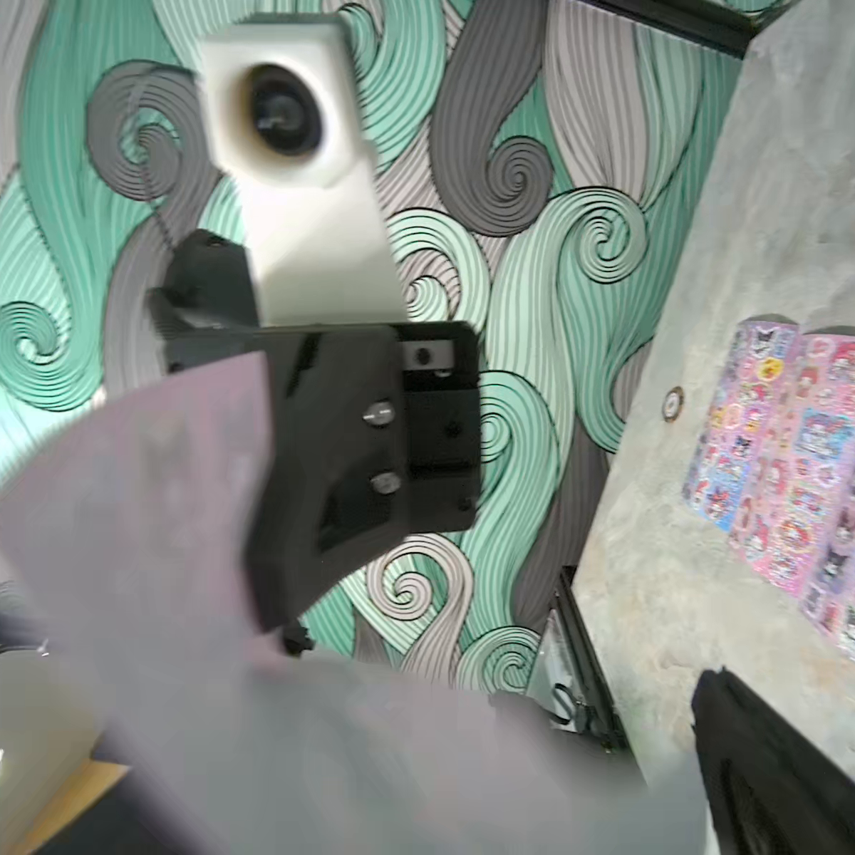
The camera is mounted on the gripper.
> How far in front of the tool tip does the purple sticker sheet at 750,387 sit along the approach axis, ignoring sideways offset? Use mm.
328 mm
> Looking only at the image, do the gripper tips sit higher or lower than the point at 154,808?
higher
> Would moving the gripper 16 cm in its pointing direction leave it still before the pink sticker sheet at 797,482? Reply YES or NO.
YES
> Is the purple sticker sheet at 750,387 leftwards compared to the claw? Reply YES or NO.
NO
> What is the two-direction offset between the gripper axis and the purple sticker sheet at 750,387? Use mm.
right 241 mm, down 74 mm
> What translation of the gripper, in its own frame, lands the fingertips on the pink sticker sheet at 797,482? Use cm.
right 23.1 cm, down 10.1 cm, forward 22.9 cm
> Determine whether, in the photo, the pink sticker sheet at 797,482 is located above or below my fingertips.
above
